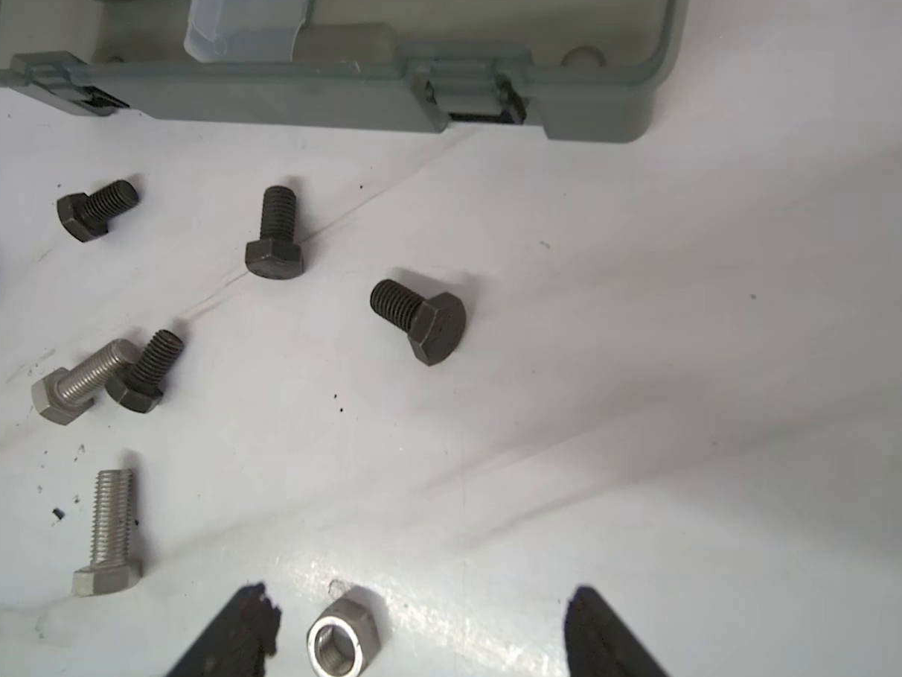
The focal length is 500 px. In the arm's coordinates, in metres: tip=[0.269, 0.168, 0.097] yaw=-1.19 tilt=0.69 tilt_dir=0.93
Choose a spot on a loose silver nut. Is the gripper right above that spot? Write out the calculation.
Loose silver nut: at (344, 643)
Going straight down, the gripper lands at: (504, 509)
Offset right in the picture: about -0.062 m
Offset up in the picture: about -0.050 m
Picture right, in the arm's axes = (cos(yaw), sin(yaw)) = (cos(-1.19), sin(-1.19)) = (0.372, -0.928)
Picture up, in the arm's axes = (-sin(yaw), cos(yaw)) = (0.928, 0.372)
Move = offset right * picture right + offset up * picture up = -0.062 * (0.372, -0.928) + (-0.050) * (0.928, 0.372) = (-0.069, 0.039) m
Goal = tip + move = (0.269, 0.168) + (-0.069, 0.039) = (0.200, 0.207) m
Length of the move = sqrt((-0.069)^2 + 0.039^2) = 0.079 m
Lined up (within 0.02 m)? 0.079 >= 0.02, so no
